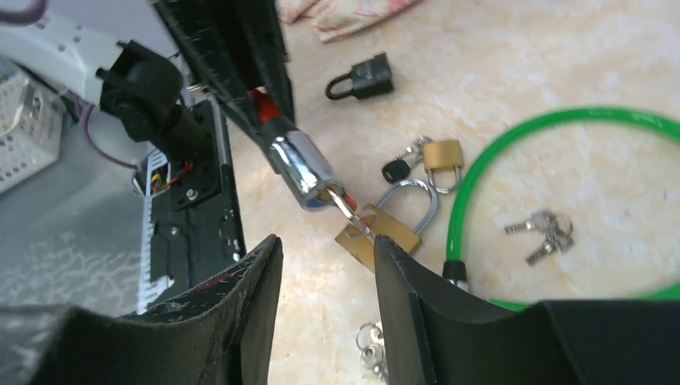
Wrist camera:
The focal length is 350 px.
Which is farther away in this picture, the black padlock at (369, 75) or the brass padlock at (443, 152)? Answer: black padlock
